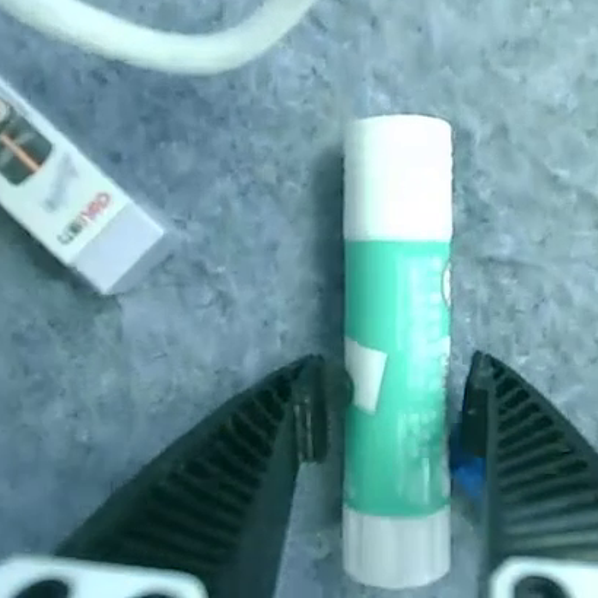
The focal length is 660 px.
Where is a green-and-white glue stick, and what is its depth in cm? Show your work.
Pixel: (395, 334)
Endpoints: (345, 351), (450, 352)
Size in pixels = sqrt((450 - 345)**2 + (352 - 351)**2) = 105 px
True size ~ 1.9 cm
Depth = focal length * true size / size in pixels = 660 * 1.9 / 105 = 11.9 cm
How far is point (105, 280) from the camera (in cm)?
11.4
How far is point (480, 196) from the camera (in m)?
0.133
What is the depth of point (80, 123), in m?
0.129
